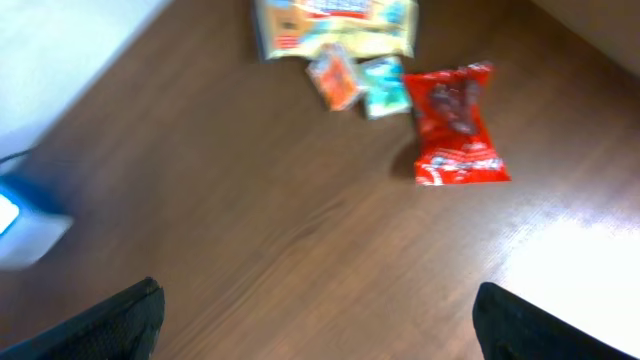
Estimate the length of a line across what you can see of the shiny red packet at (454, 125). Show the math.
Physical span ≈ 15.9 cm
Edges: (446, 71), (464, 183)
Apparent span = √((464 - 446)² + (183 - 71)²) = 113 px
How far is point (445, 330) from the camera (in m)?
0.414
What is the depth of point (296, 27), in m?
0.430
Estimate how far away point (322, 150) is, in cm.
46.7
